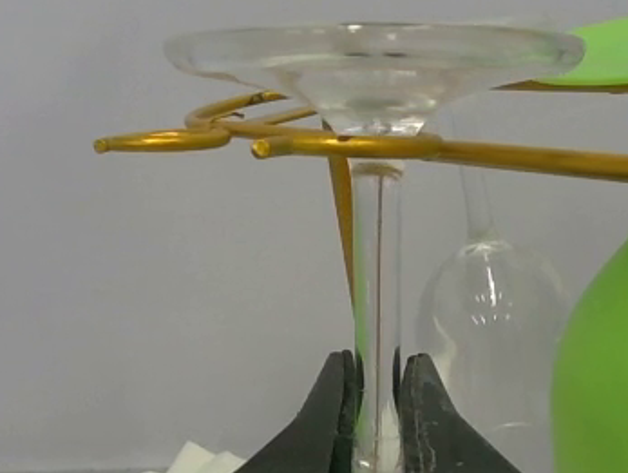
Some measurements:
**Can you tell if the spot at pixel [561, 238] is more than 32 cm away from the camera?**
yes

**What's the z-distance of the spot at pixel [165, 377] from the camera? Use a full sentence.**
The camera sees the spot at pixel [165, 377] at a depth of 61.0 cm.

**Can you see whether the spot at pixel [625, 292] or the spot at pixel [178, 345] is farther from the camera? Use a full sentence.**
Out of the spot at pixel [625, 292] and the spot at pixel [178, 345], the one further from the camera is the spot at pixel [178, 345].

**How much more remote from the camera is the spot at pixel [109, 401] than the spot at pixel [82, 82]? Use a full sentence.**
Measured from the camera, the spot at pixel [109, 401] sits behind the spot at pixel [82, 82] by 11.2 cm.

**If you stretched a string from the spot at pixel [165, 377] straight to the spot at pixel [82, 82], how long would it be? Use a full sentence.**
The 3D distance between the spot at pixel [165, 377] and the spot at pixel [82, 82] comes to 24.6 cm.

